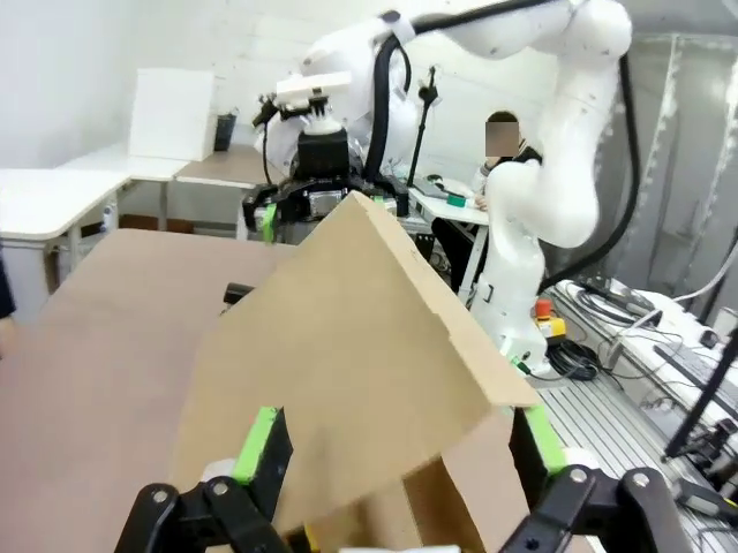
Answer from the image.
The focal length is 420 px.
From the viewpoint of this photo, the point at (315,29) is 8.3 ft away.
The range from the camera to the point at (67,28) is 4.8 ft.
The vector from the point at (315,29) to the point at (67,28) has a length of 5.5 ft.
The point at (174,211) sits 9.1 ft from the camera.
